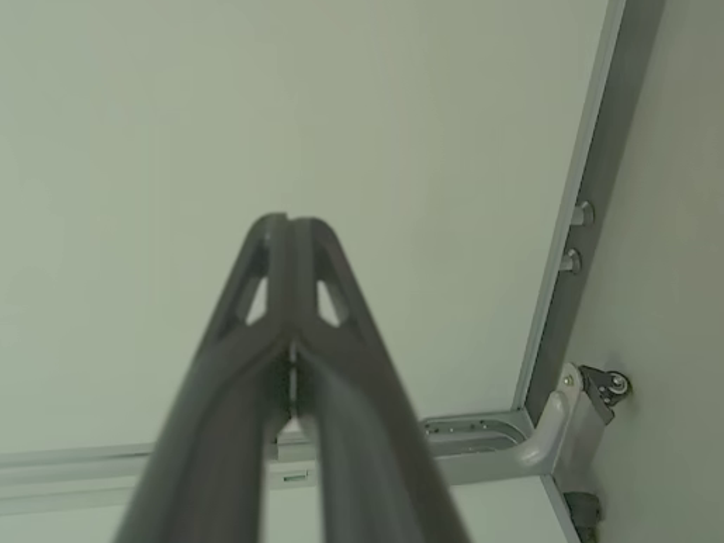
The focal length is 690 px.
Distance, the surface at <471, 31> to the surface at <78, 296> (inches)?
23.9 in

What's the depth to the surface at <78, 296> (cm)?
90.6 cm

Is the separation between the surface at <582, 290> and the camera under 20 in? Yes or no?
No

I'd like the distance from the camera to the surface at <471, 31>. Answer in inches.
30.2 in

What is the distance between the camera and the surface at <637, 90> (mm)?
881 mm

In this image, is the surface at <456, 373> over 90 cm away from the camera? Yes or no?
Yes

